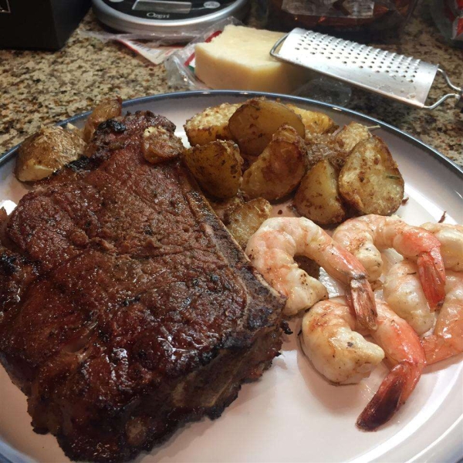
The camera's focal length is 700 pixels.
- Judging by the image, how wide do you think the potato wedge at [371, 179] is, in cm? Just the number.
= 4.8
- Along whichever side is longest, how long is the block of cheese, in cm? Just the number.
= 9.4
- Give an estimate of the distance between the cooked shrimp at [364, 355] and the block of cheese at [245, 62]. Use cm. Just the number.
= 27.8
